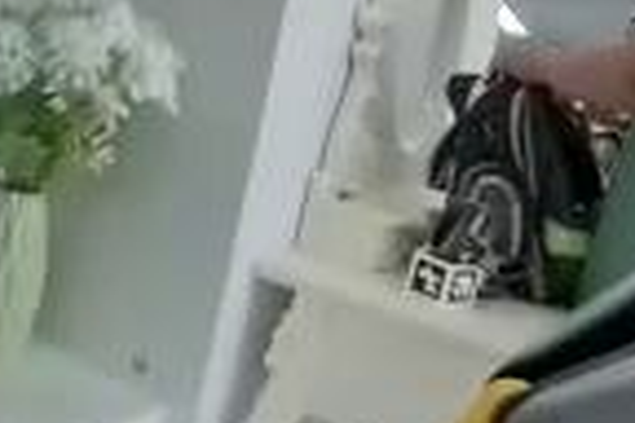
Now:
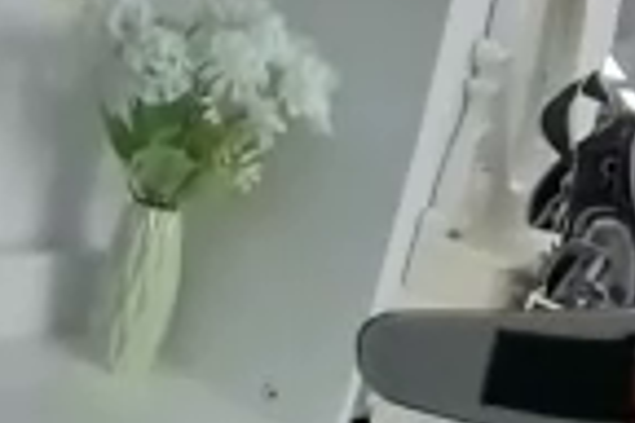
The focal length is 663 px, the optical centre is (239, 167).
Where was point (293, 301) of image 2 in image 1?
[156, 275]
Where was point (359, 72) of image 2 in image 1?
[202, 53]
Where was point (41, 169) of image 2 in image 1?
out of view
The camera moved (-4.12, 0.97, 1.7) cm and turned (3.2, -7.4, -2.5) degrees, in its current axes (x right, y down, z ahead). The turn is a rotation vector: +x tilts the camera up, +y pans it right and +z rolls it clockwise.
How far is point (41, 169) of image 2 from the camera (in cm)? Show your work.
Same point in image 1: out of view, so can't triangulate
Depth ≈ 50.5 cm
